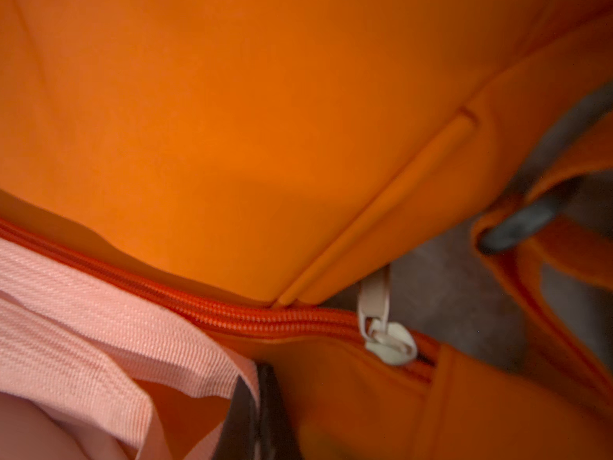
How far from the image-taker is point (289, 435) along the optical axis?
2.45 inches

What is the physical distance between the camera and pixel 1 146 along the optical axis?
0.259 feet

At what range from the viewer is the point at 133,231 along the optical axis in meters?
0.08

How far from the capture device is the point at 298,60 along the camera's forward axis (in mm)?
64

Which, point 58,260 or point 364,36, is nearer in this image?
point 364,36

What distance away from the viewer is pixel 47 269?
0.268ft

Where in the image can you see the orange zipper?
(270, 320)

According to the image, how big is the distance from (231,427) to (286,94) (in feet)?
0.26

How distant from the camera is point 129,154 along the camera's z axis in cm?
7.4

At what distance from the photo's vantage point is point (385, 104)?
0.06 meters

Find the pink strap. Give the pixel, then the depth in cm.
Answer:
[67,320], 8.7 cm

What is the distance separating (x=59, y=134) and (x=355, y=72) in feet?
0.31

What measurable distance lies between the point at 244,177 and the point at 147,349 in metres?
0.07

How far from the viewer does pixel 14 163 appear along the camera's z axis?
0.08 metres

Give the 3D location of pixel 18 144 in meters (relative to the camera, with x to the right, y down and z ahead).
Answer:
(-0.103, -0.029, 0.079)

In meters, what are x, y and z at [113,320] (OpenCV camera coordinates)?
(-0.072, 0.032, 0.087)

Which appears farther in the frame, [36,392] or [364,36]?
[36,392]

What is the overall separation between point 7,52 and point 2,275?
7.5 cm

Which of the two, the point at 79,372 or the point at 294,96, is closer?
the point at 294,96
